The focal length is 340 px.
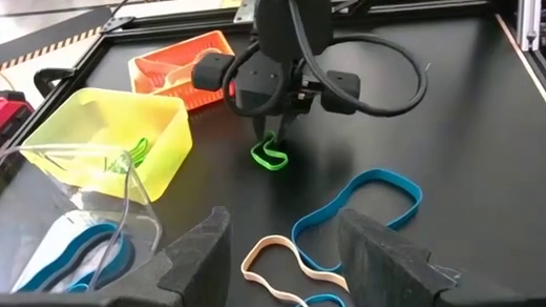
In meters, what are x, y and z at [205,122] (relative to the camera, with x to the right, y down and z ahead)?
(-0.097, -0.044, 0.482)

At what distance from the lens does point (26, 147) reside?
35.5cm

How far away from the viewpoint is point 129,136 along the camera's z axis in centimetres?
48.0

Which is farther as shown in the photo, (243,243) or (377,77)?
(377,77)

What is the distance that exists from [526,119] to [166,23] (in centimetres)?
63.2

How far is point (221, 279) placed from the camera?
85 mm

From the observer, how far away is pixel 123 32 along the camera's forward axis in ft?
2.24

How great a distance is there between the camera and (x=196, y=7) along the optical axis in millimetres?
723

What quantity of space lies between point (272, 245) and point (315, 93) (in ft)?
0.55

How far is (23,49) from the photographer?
2.64 m

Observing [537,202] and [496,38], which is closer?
[537,202]

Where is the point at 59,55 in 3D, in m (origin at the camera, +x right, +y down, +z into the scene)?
(-1.620, -0.744, 2.493)

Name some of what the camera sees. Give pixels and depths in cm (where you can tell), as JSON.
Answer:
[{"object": "orange bin", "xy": [179, 67], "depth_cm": 52.3}, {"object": "green rubber band", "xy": [270, 158]}, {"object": "yellow-green bin", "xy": [116, 144]}]

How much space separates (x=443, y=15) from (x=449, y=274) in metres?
0.62

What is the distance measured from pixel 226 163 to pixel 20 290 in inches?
10.09

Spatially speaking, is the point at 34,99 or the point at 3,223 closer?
the point at 3,223

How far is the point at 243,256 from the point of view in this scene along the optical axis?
1.098ft

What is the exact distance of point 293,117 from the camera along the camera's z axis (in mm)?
410
